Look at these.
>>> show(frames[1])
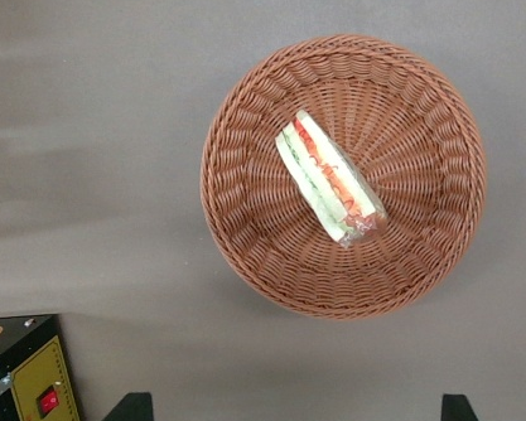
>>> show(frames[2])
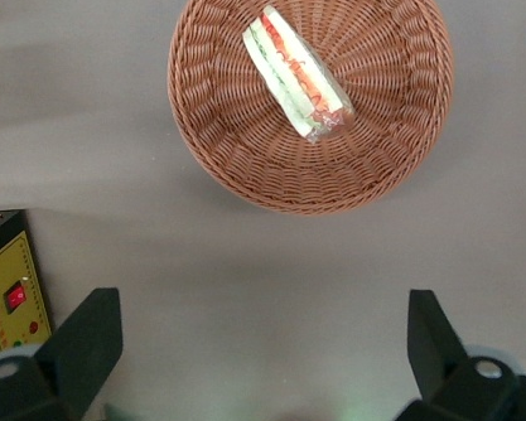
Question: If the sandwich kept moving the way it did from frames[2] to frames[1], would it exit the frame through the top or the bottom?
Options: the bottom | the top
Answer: the bottom

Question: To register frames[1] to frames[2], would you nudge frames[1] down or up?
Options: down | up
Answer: up

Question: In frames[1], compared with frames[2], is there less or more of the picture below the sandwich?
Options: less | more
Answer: less

